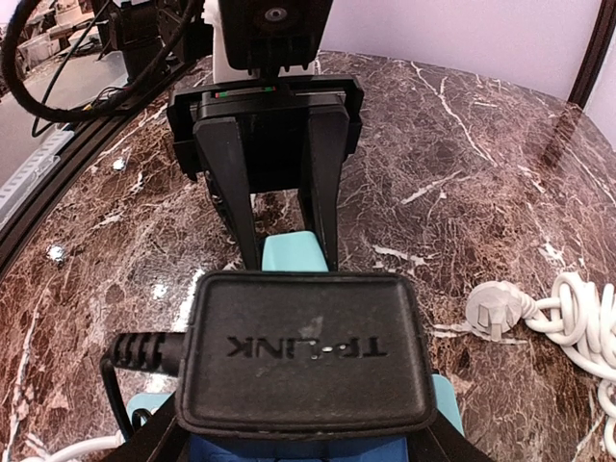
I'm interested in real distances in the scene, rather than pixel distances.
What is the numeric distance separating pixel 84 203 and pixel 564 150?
1.839 ft

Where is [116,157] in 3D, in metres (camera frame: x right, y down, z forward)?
(-0.196, -0.080, 0.313)

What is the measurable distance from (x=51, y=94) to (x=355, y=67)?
55.3cm

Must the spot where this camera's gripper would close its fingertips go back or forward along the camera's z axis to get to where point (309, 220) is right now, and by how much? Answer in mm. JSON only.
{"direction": "forward", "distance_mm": 60}

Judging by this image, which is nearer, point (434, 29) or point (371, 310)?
point (371, 310)

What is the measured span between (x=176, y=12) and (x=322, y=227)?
0.203 meters

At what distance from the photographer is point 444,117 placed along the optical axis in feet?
1.169

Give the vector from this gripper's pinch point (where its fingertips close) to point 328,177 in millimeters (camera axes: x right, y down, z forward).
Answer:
(12, -75, 47)

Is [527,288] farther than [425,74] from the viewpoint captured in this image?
No

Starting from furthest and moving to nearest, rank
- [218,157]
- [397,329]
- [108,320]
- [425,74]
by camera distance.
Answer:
[425,74]
[108,320]
[218,157]
[397,329]

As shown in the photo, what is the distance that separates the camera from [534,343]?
0.174 metres

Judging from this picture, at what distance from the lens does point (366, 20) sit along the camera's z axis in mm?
489

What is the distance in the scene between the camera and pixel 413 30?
48.2 centimetres

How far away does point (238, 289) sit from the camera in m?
0.068

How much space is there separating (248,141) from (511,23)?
0.584 metres

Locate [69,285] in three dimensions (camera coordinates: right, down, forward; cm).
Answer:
(-17.5, 4.1, 20.8)

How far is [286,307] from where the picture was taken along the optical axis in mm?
66

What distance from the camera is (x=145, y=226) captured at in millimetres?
247

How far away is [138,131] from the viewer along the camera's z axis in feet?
1.132

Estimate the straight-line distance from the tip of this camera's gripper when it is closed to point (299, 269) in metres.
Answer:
0.051

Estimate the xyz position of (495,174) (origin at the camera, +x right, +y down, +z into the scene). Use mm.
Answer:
(196, -57, 287)

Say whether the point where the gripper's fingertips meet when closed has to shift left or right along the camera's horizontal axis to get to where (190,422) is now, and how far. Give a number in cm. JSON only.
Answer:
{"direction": "left", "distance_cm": 2.0}

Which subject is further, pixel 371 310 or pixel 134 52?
pixel 134 52

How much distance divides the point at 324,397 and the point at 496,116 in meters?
0.446

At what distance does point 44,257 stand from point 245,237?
218 millimetres

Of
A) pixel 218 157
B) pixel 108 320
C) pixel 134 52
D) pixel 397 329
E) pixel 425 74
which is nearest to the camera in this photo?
pixel 397 329

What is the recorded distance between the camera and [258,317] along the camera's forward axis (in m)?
0.064
